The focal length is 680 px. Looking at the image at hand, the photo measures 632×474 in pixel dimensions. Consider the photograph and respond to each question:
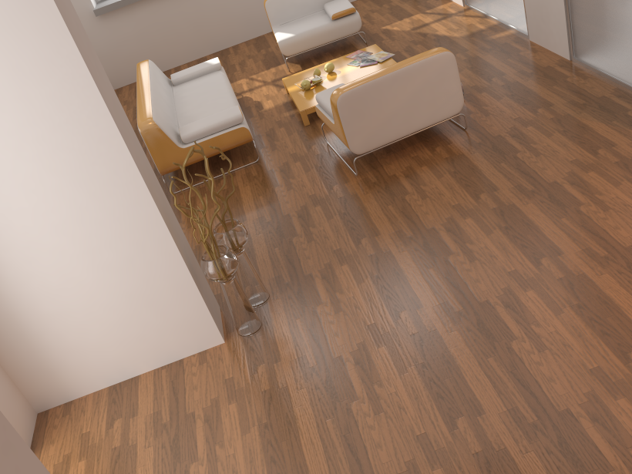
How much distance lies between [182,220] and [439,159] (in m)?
2.00

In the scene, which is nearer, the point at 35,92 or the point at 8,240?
the point at 35,92

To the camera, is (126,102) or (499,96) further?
(126,102)

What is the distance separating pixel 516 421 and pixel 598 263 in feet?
3.55

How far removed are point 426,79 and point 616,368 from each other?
8.32 ft

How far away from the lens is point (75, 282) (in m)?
3.48

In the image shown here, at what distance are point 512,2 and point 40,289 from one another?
486cm

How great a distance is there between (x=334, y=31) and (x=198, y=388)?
475 centimetres

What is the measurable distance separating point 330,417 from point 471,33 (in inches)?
188

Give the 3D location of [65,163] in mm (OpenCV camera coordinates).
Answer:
(-1164, -340, 3172)

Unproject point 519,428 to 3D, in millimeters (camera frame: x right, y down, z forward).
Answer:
(834, 785, 2804)

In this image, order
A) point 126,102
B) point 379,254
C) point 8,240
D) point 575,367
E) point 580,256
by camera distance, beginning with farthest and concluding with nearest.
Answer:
1. point 126,102
2. point 379,254
3. point 580,256
4. point 8,240
5. point 575,367

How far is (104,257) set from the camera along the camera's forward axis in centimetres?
345

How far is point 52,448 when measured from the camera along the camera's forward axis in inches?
140

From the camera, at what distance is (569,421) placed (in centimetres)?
276

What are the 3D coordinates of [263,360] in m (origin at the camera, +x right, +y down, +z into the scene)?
(-0.28, 0.66, 3.63)

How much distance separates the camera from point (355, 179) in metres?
4.96

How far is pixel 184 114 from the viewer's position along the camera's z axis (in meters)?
6.13

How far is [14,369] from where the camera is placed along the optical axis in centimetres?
366

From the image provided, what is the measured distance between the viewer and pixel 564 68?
5.45m

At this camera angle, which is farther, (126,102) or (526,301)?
(126,102)

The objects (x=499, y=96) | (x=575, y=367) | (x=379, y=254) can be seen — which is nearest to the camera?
(x=575, y=367)

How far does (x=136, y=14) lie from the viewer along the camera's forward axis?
28.0ft
